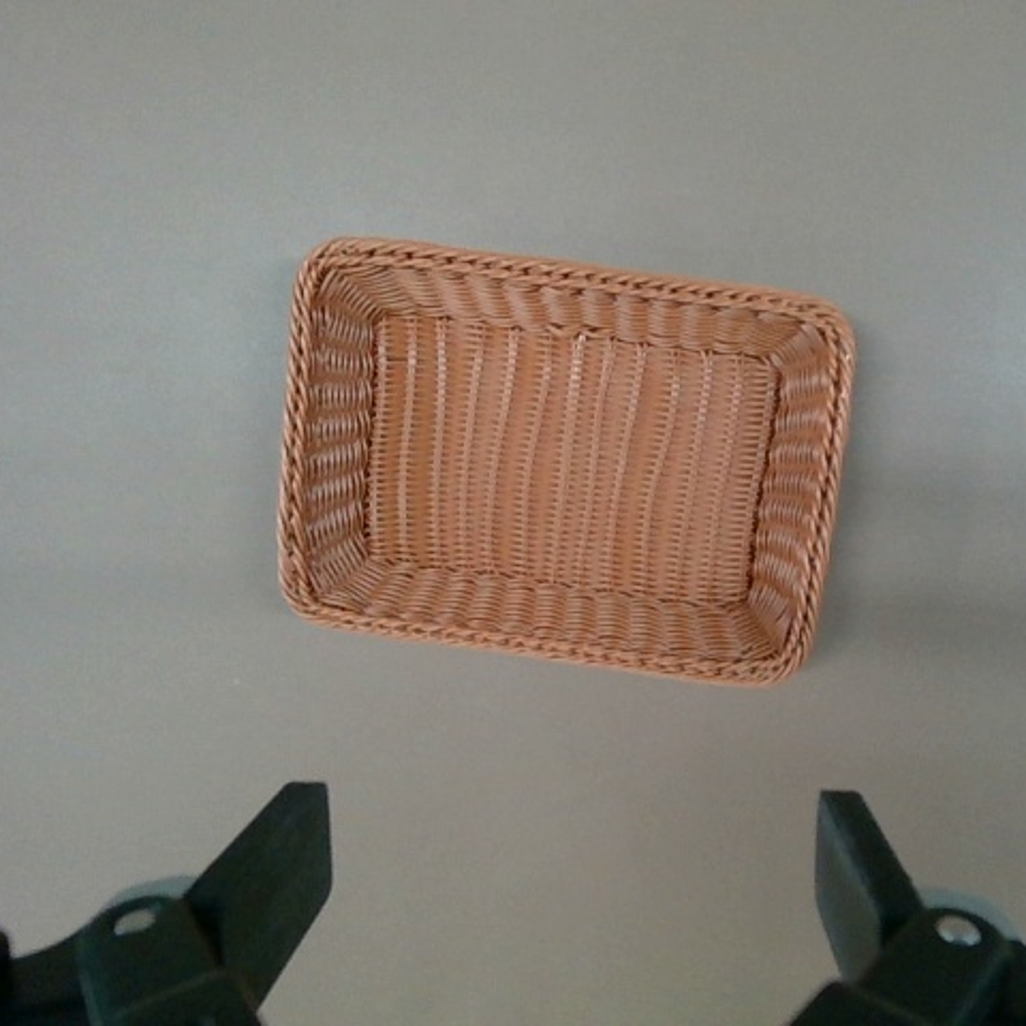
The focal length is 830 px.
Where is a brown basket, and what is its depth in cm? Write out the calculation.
Position in the image: (550, 458)
Edges: (288, 425), (834, 498)
Span in pixels = sqrt((834 - 288)**2 + (498 - 425)**2) = 551 px
Actual span ~ 34.3 cm
Distance = focal length * actual span / span in pixels = 830 * 34.3 / 551 = 51.7 cm
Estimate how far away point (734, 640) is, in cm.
55.2
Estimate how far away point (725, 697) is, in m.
0.596
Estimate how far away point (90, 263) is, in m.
0.567
